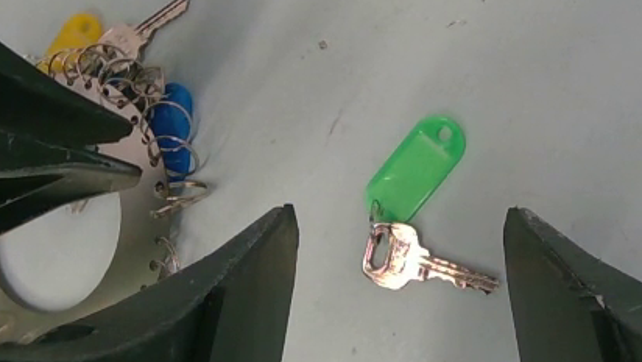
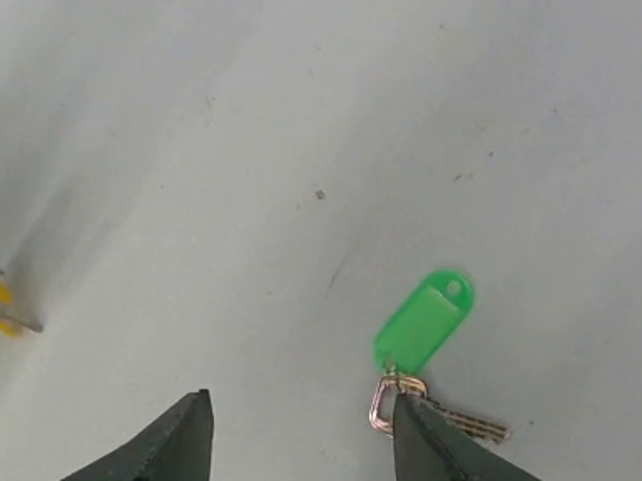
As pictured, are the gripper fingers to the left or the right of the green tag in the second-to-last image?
Left.
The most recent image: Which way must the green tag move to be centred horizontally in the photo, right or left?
Left.
